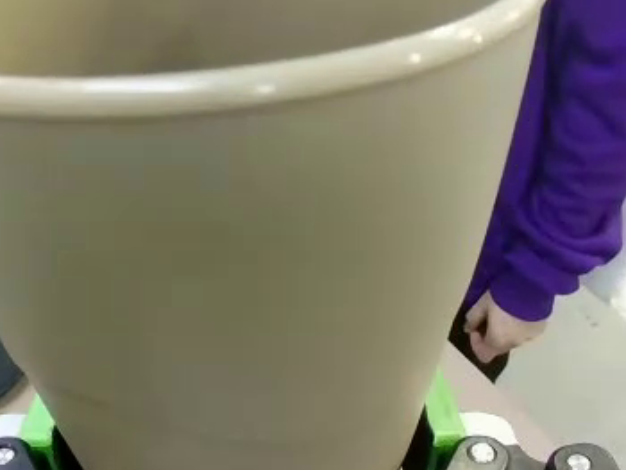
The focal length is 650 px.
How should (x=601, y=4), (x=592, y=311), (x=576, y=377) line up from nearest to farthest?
(x=601, y=4)
(x=576, y=377)
(x=592, y=311)

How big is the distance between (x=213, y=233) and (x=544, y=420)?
174.8 centimetres

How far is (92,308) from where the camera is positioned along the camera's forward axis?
0.200 feet

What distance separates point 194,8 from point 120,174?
2.69 inches

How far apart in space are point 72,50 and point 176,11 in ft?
0.065

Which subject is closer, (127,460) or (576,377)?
(127,460)

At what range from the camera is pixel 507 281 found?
2.305 feet

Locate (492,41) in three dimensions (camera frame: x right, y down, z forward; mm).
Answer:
(16, -17, 54)

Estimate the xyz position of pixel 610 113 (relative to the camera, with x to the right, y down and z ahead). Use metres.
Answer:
(0.289, -0.111, 0.573)

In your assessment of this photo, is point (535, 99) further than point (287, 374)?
Yes

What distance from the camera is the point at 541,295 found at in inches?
26.98

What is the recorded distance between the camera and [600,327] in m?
1.842

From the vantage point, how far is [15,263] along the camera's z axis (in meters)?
0.059

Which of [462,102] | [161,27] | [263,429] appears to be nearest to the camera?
[462,102]

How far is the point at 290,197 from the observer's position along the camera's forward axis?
0.174 ft

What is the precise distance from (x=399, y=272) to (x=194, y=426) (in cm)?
3.2

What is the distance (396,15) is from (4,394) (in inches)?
18.18

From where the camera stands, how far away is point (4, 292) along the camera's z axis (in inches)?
2.55

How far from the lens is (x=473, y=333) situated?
30.30 inches

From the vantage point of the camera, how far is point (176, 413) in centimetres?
7.4

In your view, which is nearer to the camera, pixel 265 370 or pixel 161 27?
pixel 265 370

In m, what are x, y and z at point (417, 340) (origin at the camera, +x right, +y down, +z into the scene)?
(0.013, 0.013, 0.079)
